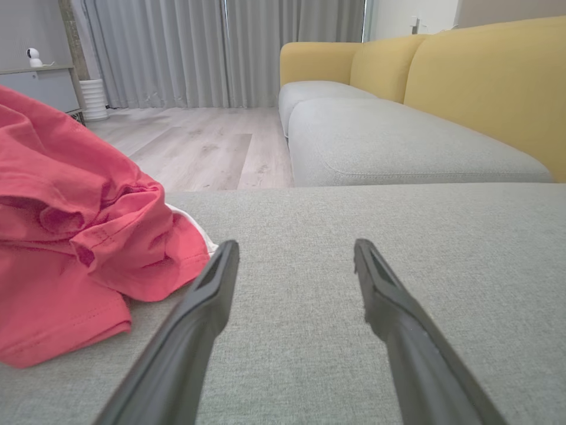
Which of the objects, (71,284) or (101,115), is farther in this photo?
(101,115)

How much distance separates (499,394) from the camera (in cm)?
15.1

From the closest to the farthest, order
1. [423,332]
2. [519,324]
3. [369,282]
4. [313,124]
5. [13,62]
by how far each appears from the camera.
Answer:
1. [423,332]
2. [369,282]
3. [519,324]
4. [313,124]
5. [13,62]

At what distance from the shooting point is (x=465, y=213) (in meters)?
0.328

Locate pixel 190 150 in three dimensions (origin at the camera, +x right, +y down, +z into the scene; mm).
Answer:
(-603, -401, 1935)

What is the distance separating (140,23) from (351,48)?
7.619ft

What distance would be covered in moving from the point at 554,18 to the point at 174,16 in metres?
3.471

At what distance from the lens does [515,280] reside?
22.4 cm

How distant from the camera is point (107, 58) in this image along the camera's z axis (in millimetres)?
3331

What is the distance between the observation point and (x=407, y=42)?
5.102ft

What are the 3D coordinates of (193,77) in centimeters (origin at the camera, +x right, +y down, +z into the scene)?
(-103.4, -156.7, 344.0)

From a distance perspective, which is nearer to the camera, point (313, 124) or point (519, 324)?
point (519, 324)

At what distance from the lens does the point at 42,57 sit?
245.3 centimetres

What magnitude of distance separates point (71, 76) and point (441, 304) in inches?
122.17

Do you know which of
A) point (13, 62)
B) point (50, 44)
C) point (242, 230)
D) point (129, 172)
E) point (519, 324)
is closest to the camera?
point (519, 324)

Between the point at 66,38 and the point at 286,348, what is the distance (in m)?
3.579

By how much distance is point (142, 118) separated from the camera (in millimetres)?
2949

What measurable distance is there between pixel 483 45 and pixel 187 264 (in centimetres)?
120.4

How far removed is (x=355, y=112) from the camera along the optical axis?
41.30 inches

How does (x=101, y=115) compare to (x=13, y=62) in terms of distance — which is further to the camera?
(x=101, y=115)

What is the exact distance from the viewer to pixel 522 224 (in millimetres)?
301

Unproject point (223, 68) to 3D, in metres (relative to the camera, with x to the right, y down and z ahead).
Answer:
(-0.675, -1.659, 3.411)

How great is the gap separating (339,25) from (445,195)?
3538 millimetres
